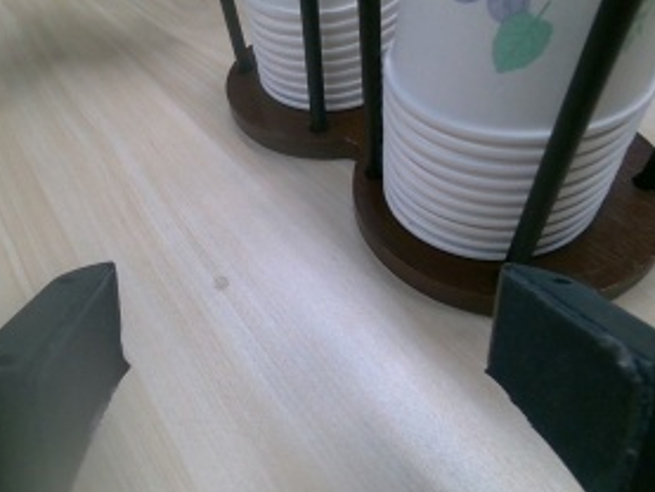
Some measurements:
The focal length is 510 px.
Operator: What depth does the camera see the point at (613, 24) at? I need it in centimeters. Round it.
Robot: 10
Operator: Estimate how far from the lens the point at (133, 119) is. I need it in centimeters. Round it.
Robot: 26
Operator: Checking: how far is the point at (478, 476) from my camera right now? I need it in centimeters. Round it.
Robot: 14
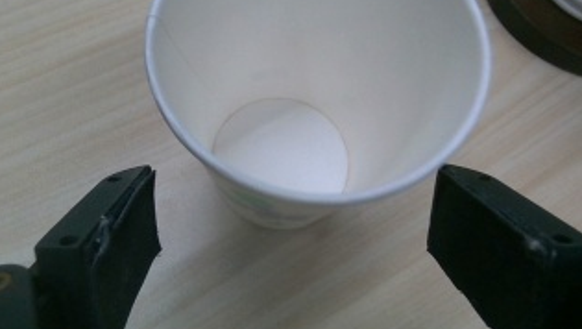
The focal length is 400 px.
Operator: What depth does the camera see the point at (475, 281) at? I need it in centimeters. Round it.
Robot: 9
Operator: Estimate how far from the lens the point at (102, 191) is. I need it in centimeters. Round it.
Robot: 8
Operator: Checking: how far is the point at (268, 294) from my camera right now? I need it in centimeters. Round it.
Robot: 14
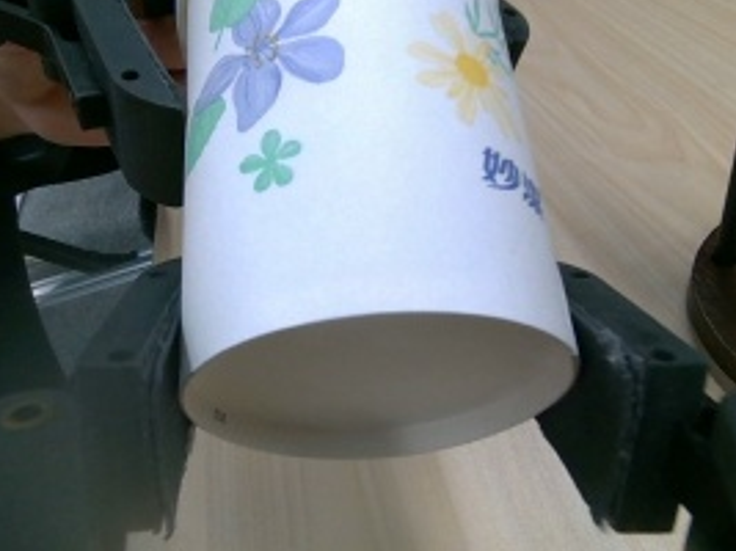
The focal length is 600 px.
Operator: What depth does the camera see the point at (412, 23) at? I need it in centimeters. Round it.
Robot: 7
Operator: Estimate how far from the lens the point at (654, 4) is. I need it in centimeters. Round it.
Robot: 39
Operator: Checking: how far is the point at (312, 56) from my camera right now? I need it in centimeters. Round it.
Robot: 7
